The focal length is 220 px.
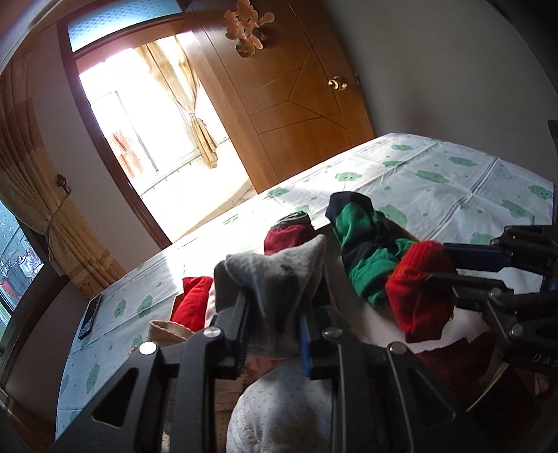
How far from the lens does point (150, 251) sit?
1.075m

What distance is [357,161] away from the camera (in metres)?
0.472

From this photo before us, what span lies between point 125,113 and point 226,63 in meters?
1.684

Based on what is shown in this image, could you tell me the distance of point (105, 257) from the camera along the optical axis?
80.6 centimetres

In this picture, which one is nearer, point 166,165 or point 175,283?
point 175,283

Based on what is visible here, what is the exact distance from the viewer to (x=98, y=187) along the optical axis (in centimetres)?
79.6

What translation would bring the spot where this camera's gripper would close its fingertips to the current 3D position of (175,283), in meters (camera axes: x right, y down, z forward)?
(-0.179, 0.047, 0.223)

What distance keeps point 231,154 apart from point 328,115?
194.8 cm

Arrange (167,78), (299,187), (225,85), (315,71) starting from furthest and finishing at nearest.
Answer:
1. (167,78)
2. (225,85)
3. (315,71)
4. (299,187)

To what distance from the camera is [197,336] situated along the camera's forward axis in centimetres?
6.9

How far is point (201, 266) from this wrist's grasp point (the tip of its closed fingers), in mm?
268

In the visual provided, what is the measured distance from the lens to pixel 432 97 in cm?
50.0

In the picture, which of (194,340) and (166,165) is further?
(166,165)

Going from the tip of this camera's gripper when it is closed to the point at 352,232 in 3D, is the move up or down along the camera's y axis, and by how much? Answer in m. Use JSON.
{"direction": "up", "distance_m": 0.040}

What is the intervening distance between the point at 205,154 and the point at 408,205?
2.529 meters

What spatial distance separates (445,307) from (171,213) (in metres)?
2.512

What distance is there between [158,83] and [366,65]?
2.468 metres

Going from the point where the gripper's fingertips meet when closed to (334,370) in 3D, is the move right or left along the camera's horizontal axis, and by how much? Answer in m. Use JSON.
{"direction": "right", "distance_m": 0.021}

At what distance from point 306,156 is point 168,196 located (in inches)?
68.44

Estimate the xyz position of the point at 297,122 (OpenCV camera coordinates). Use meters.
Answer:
(0.118, -0.595, 0.976)

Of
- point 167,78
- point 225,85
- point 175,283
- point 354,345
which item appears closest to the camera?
point 354,345

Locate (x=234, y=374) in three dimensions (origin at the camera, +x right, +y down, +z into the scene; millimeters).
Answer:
(-14, 46, 61)

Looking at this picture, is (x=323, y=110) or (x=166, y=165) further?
(x=166, y=165)

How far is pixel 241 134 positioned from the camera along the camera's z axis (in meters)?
1.314

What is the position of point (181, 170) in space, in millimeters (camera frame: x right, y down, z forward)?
(-1070, -782, 2214)

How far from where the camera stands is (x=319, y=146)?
100.4cm

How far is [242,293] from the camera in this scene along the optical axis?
0.096 meters
